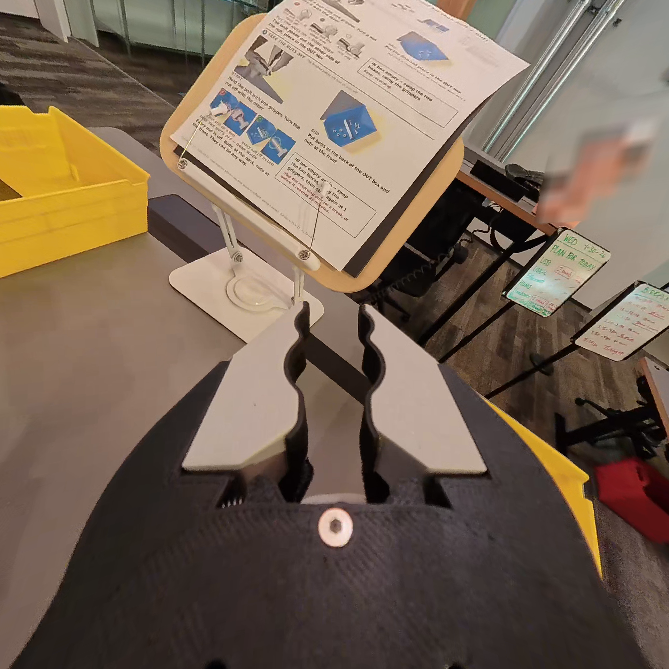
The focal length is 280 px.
Let me know the depth of the yellow bin at (x=65, y=195).
[A] 0.078 m
[B] 0.349 m
[C] 0.741 m
[D] 0.165 m
Answer:
[B]
How far off is pixel (x=45, y=104) from whoever took this picture?
[A] 2.408 m
[B] 4.124 m
Answer:
[A]
What's the z-distance of pixel (x=438, y=287) from the camera?
[A] 1.444 m
[B] 2.911 m
Answer:
[B]
